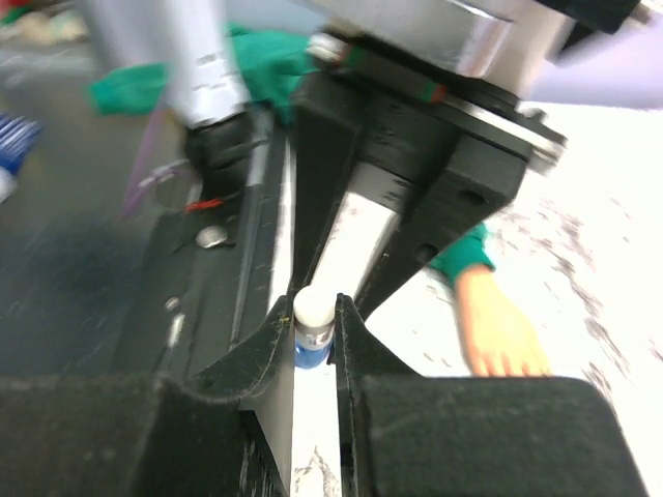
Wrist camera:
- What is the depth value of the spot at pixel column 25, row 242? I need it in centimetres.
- 51.0 cm.
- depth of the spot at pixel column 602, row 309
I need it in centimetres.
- Close to 50.4 cm.
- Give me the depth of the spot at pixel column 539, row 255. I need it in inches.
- Roughly 21.5 in.
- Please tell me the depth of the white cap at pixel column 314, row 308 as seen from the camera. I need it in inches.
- Maybe 5.4 in.
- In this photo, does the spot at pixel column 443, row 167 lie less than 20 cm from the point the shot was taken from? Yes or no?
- yes
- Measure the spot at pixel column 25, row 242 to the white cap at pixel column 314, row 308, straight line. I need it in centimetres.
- Roughly 53.6 cm in a straight line.
